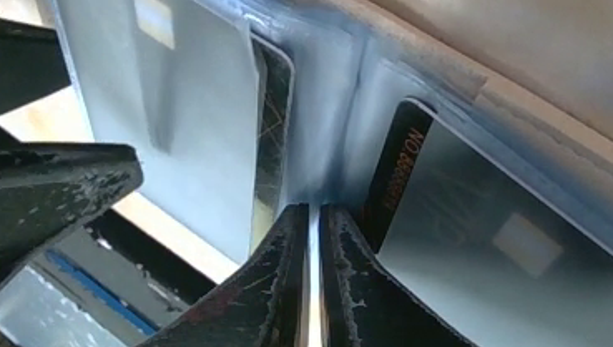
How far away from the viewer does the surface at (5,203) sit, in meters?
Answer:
0.133m
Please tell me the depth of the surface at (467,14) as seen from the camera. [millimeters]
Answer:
92mm
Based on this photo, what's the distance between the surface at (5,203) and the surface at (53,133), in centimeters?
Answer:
11.2cm
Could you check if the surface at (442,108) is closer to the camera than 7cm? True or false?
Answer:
False
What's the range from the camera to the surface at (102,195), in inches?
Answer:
6.0in
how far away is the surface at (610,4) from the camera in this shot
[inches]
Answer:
3.1in
